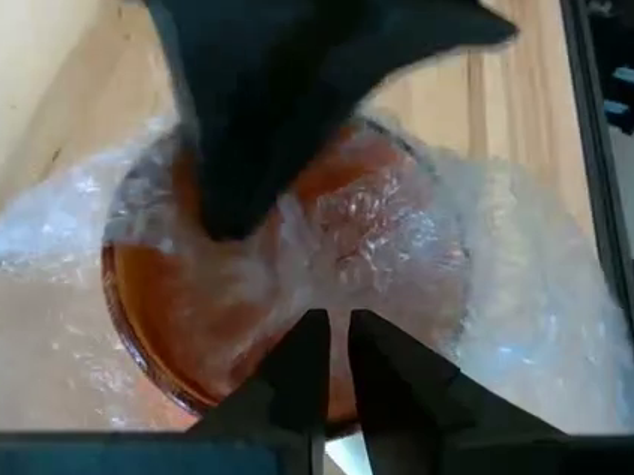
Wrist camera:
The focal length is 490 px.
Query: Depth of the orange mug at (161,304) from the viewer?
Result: 12.7 centimeters
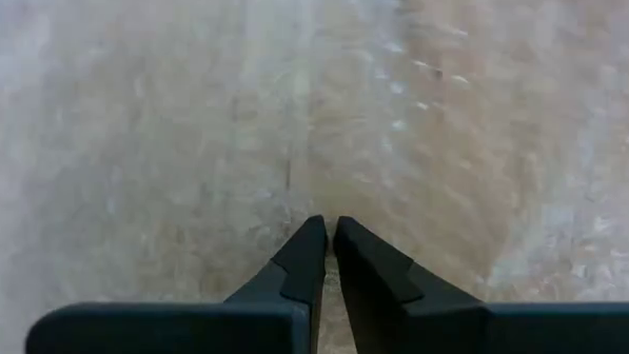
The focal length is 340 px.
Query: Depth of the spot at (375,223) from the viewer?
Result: 10.6 centimeters
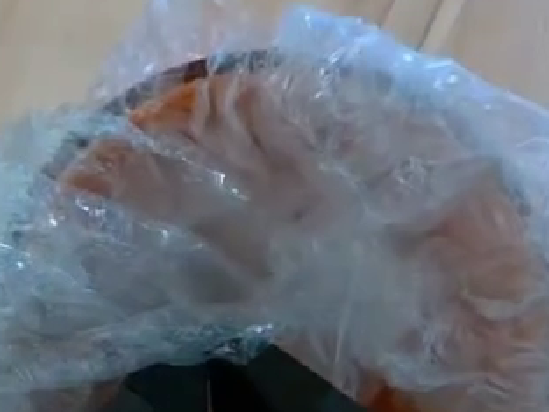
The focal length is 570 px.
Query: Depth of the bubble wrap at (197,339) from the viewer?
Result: 8.9 centimeters
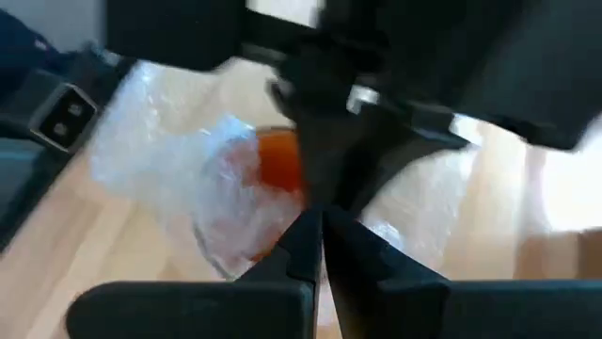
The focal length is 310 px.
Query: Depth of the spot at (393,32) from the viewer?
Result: 8.7 centimeters
